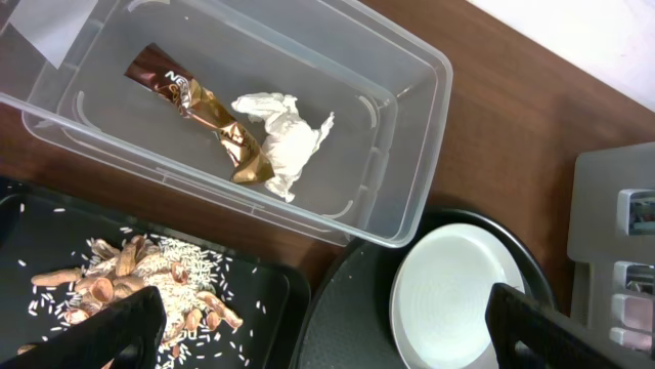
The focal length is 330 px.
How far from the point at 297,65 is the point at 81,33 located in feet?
0.65

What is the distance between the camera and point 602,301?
1.360 ft

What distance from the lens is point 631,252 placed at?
16.02 inches

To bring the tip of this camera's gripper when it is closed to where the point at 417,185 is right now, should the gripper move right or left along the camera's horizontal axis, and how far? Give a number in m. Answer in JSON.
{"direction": "right", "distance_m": 0.077}

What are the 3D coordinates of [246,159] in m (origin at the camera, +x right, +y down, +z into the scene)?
(-0.075, -0.024, 0.305)

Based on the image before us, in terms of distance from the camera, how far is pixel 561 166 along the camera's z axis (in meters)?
0.50

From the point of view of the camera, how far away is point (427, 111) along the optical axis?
0.31 metres

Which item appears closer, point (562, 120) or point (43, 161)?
point (43, 161)

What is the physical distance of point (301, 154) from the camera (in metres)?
0.32

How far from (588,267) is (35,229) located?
24.53 inches

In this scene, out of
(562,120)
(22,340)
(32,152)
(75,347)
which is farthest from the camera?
(562,120)

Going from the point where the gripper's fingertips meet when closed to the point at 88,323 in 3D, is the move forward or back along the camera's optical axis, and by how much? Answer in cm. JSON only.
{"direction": "back", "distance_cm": 2.5}

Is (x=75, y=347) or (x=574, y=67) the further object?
(x=574, y=67)

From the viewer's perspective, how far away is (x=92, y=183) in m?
0.29

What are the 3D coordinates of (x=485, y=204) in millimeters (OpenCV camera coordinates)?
(207, 25, 436)

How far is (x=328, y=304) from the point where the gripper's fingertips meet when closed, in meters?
0.26

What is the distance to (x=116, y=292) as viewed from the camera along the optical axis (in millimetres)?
268

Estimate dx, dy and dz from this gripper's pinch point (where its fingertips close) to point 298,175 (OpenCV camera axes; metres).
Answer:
(-0.029, -0.043, 0.234)

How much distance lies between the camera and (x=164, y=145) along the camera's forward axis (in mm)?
310

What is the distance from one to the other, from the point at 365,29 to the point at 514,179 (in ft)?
1.00

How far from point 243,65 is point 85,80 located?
0.464 ft

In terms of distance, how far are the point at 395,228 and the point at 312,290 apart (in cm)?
11.7

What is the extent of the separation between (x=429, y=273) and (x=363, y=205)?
0.371ft

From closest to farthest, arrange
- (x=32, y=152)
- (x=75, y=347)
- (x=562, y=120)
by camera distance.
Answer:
(x=75, y=347) < (x=32, y=152) < (x=562, y=120)

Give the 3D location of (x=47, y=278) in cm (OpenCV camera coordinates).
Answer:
(-22.2, 7.3, 26.0)

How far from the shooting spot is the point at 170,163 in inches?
9.36

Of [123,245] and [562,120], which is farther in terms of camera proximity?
[562,120]
